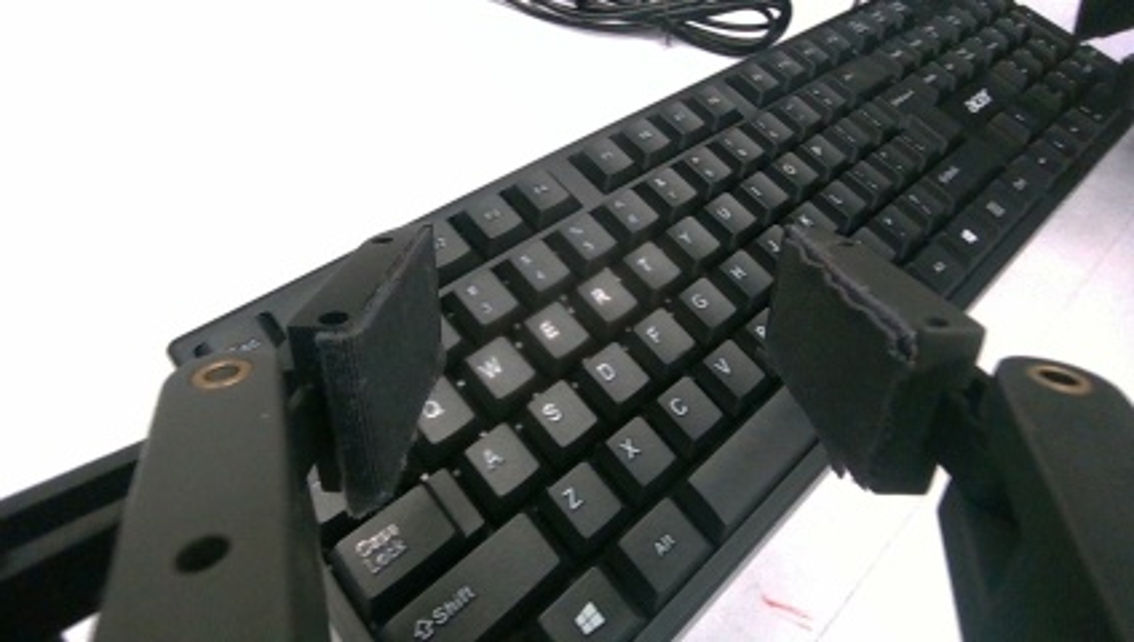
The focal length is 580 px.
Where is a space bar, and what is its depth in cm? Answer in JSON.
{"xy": [739, 474], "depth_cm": 14.6}
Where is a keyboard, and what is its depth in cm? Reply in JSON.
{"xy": [616, 461], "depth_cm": 14.1}
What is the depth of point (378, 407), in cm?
8.3
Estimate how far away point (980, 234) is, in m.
0.21
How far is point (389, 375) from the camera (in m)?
0.09
